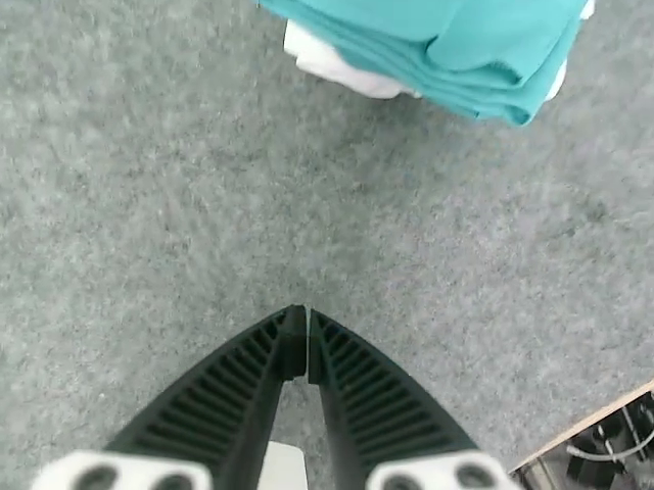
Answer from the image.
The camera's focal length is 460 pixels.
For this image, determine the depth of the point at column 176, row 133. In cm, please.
24.0

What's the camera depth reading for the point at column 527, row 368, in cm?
25.9

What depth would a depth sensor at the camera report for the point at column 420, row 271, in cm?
25.4

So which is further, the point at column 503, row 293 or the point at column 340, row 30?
point at column 503, row 293

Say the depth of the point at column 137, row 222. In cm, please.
23.8

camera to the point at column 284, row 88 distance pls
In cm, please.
24.6

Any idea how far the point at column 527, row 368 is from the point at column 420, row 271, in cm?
8.2

